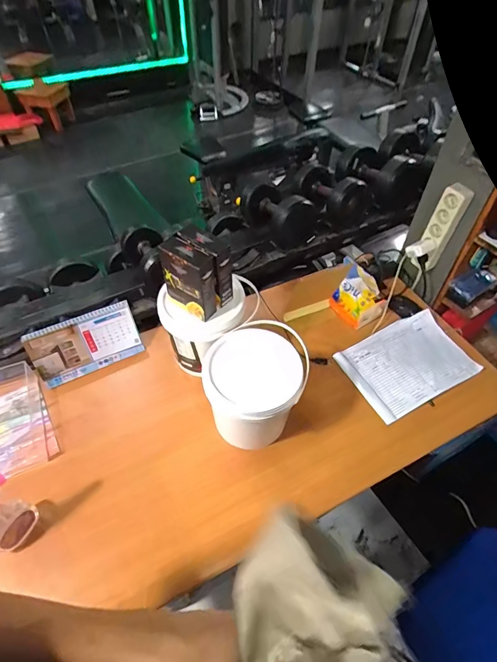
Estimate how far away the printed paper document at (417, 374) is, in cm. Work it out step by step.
Endpoints: (333, 355), (483, 368)
Physical span ≈ 40.1 cm
Span in the image = sqrt((483 - 333)^2 + (368 - 355)^2) = 151 px
Focal length ≈ 380 px
Depth = focal length * physical span / span in the image = 380 * 40.1 / 151 = 100.9 cm
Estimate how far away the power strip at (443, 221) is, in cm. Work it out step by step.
Endpoints: (472, 191), (425, 270)
Physical span ≈ 26.2 cm
Span in the image = sqrt((472 - 425)^2 + (270 - 191)^2) = 92 px
Depth = focal length * physical span / span in the image = 380 * 26.2 / 92 = 108.2 cm
